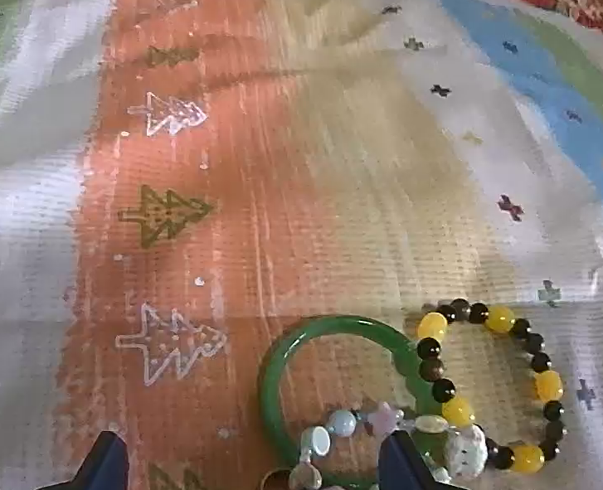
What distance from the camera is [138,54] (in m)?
0.303

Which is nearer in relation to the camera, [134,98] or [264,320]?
[264,320]

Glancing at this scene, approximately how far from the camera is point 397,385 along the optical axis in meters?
0.197

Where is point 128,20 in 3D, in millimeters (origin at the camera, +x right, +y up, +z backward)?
(-118, 165, -326)

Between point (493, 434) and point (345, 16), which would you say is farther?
point (345, 16)

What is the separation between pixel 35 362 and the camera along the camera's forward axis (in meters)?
0.169

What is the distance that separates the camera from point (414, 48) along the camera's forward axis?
38.3 cm

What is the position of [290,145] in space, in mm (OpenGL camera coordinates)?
(-5, 54, -275)

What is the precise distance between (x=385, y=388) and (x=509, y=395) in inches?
2.43

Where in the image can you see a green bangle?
(279, 364)

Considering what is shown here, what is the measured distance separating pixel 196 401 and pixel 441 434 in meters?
0.094

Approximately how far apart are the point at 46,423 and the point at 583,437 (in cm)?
23.1

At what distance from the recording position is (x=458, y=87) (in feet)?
1.173

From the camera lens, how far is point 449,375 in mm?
209

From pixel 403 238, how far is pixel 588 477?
0.480 feet

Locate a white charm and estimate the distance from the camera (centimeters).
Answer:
(339, 429), 18.0 centimeters

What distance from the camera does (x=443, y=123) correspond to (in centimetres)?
32.2

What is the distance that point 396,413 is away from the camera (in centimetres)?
18.5

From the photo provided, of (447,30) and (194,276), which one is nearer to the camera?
(194,276)
